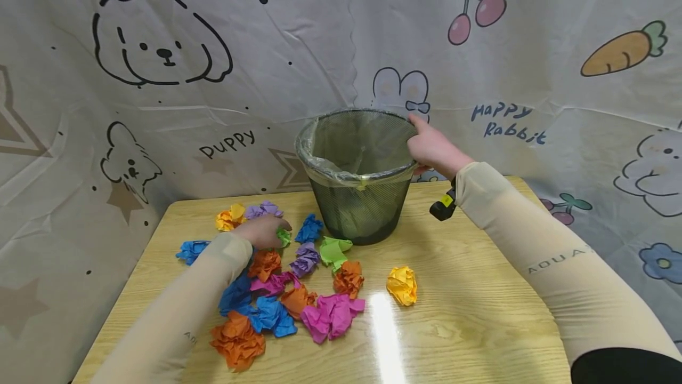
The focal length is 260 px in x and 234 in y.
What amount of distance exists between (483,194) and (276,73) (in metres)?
0.433

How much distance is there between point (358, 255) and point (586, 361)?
41.1 cm

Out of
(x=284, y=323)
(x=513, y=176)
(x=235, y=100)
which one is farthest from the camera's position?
(x=513, y=176)

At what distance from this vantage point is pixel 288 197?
0.743 metres

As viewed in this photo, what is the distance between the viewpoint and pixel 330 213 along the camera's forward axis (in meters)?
0.539

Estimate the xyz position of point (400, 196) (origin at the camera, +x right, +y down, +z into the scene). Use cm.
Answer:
(11.4, 0.9, 56.2)

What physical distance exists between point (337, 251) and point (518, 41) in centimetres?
57.2

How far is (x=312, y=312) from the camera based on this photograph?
0.473 meters

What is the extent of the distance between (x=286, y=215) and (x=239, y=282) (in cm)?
23.3

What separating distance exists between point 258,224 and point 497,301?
490 millimetres

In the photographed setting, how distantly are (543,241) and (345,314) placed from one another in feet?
1.100

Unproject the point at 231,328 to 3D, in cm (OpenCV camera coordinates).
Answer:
(-20.3, 26.5, 46.4)

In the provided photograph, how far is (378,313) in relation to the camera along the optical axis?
19.98 inches

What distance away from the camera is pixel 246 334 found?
47.2 cm

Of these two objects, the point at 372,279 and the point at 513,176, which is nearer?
the point at 372,279

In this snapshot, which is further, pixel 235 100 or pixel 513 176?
pixel 513 176

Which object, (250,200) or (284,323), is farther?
(250,200)

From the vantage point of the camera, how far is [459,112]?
1.954 feet

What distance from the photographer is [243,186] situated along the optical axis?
734 millimetres

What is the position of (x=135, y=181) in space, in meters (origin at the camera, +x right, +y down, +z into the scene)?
(-0.545, -0.031, 0.683)

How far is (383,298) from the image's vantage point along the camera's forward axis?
526mm

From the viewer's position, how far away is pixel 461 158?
14.56 inches

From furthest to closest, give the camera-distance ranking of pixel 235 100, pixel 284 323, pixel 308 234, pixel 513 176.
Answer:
pixel 513 176, pixel 308 234, pixel 235 100, pixel 284 323
